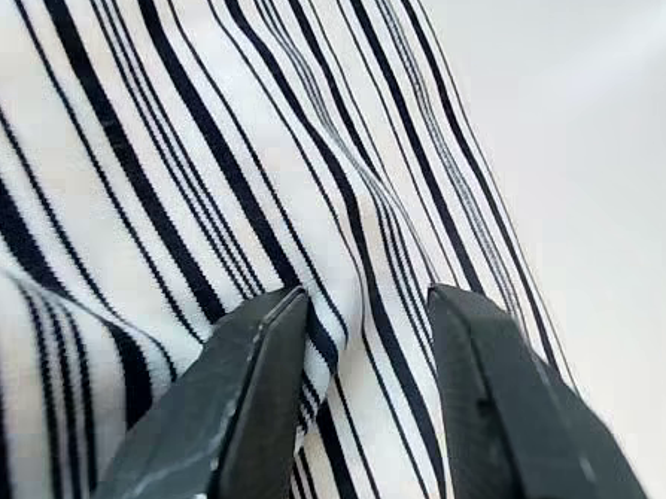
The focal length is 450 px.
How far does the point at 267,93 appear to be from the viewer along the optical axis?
11.6 centimetres

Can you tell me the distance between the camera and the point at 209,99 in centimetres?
10.9

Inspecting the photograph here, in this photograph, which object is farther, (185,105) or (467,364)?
(185,105)

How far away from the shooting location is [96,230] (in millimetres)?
86

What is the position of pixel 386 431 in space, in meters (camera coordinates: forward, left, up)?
(0.100, -0.012, -0.041)

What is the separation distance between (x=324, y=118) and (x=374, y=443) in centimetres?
8.3

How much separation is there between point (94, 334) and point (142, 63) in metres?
0.065

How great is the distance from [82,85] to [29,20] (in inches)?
0.67

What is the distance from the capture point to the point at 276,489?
74 mm

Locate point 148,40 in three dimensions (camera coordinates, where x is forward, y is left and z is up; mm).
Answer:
(108, 41, 47)

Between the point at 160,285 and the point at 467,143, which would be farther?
the point at 467,143

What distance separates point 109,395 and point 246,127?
6.6cm

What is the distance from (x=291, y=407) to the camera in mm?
87

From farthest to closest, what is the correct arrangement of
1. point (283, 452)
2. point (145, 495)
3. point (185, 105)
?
point (185, 105) → point (283, 452) → point (145, 495)

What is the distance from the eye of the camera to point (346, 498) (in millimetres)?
96

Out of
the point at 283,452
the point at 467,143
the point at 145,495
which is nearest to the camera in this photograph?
the point at 145,495

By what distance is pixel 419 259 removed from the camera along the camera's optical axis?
0.388ft

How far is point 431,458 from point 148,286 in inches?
2.83

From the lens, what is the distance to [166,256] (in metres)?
0.090

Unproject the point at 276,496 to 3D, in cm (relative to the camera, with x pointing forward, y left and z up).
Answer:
(7.3, 0.9, -4.0)

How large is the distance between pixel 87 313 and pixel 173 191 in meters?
0.031

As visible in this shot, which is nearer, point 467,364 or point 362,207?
point 467,364

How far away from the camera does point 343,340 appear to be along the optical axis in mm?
99
